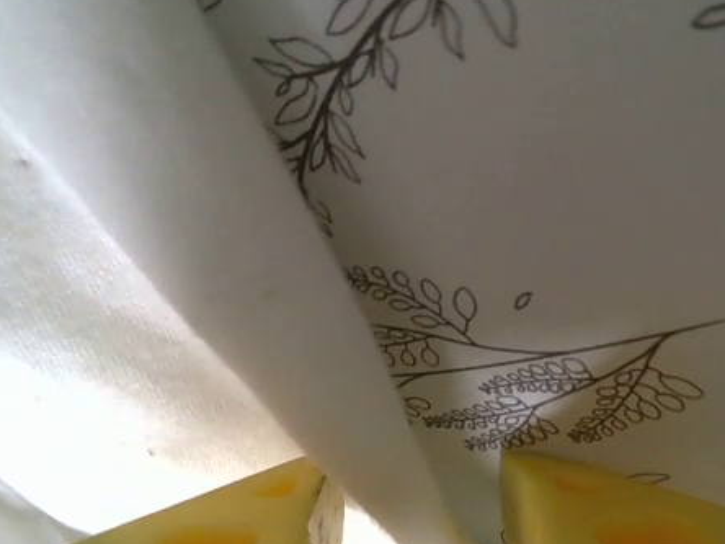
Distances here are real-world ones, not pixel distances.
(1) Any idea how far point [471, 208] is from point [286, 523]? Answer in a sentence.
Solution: They're about 4.0 centimetres apart.
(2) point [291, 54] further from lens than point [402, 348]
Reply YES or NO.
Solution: NO
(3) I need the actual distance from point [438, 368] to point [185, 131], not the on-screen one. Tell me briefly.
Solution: Approximately 4.1 centimetres.
